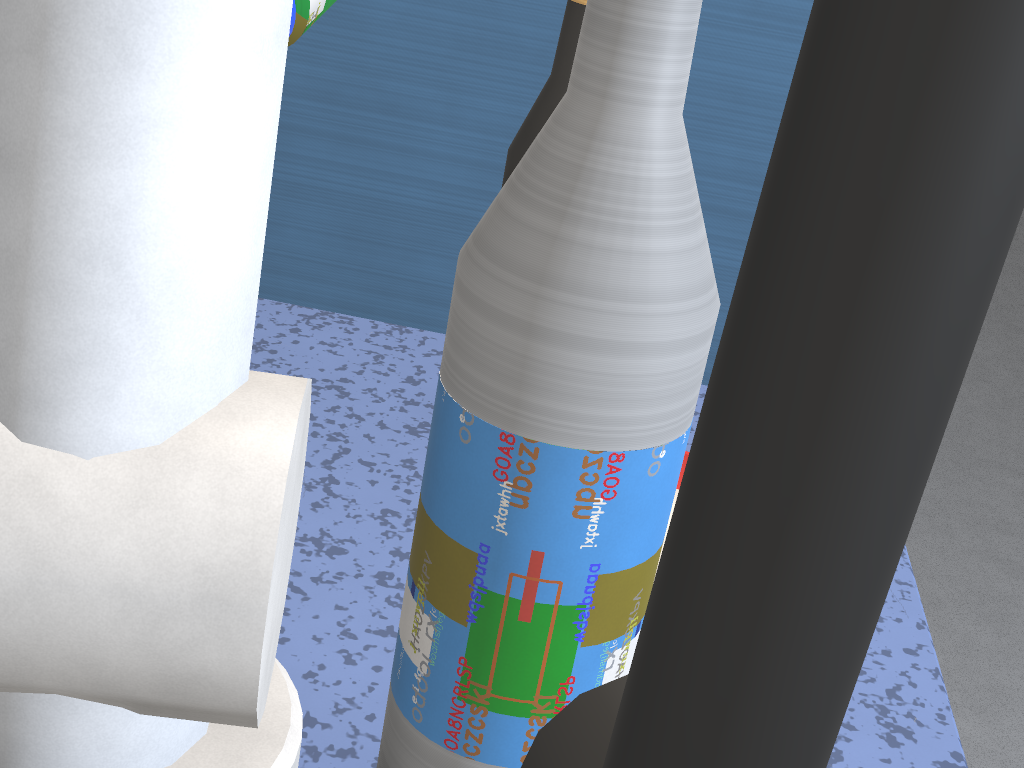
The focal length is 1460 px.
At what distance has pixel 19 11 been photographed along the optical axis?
1.157 ft

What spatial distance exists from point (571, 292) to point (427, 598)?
111mm

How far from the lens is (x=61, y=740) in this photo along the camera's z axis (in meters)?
0.403

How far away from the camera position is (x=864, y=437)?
0.886 ft

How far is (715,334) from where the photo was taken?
1077mm

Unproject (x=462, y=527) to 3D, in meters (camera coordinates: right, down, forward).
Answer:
(-0.014, 0.041, 0.418)

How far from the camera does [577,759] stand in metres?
0.341

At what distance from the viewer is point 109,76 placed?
1.148 ft

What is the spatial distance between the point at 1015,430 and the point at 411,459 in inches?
93.52

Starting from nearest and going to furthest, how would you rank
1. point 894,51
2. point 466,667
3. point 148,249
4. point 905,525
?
point 894,51 < point 905,525 < point 148,249 < point 466,667

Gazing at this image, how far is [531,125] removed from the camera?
69.0cm

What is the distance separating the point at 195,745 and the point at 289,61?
2.248ft

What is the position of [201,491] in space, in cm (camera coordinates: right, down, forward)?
(-8.0, 2.8, 37.5)

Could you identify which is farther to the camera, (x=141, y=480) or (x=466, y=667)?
(x=466, y=667)

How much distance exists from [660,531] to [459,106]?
25.59 inches

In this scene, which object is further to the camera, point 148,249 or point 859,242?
point 148,249

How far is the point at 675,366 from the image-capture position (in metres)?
0.397

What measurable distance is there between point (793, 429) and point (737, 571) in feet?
0.107

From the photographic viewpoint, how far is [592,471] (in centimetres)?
40.1

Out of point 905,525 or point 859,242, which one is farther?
point 905,525

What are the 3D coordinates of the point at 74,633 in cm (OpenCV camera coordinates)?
(-11.2, 6.4, 37.4)

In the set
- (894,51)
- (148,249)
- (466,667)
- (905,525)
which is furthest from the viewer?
(466,667)

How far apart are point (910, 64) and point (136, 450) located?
0.223 metres
